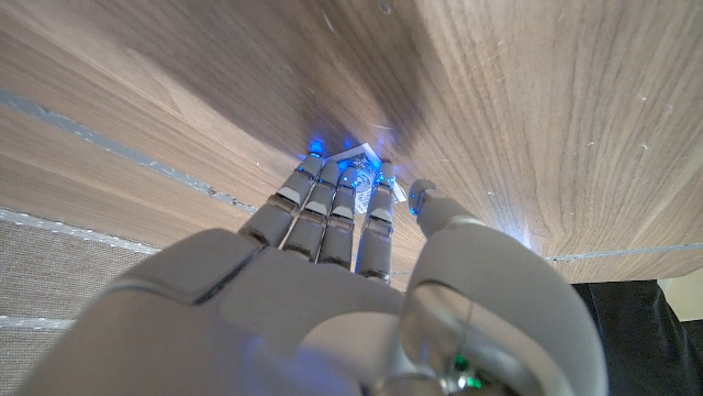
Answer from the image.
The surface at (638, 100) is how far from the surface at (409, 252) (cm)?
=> Going straight from the surface at (409, 252) to the surface at (638, 100) covers 28.2 centimeters.
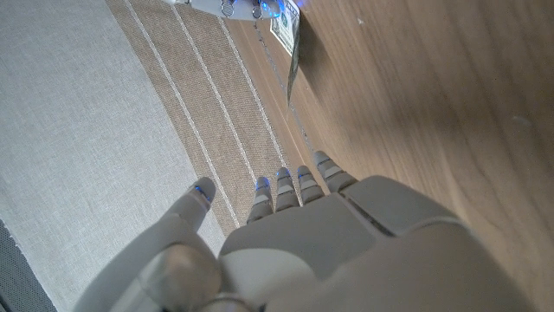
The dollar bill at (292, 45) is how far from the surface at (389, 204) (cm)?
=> Going straight from the surface at (389, 204) to the dollar bill at (292, 45) covers 21.5 centimeters.
